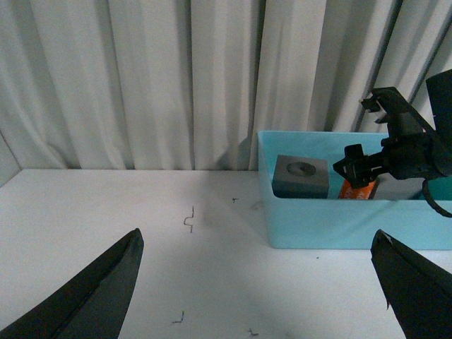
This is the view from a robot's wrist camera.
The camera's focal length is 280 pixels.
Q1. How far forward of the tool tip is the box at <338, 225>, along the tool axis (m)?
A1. 0.237 meters

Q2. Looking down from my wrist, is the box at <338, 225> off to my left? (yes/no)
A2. no

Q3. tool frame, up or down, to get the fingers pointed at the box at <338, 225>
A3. down

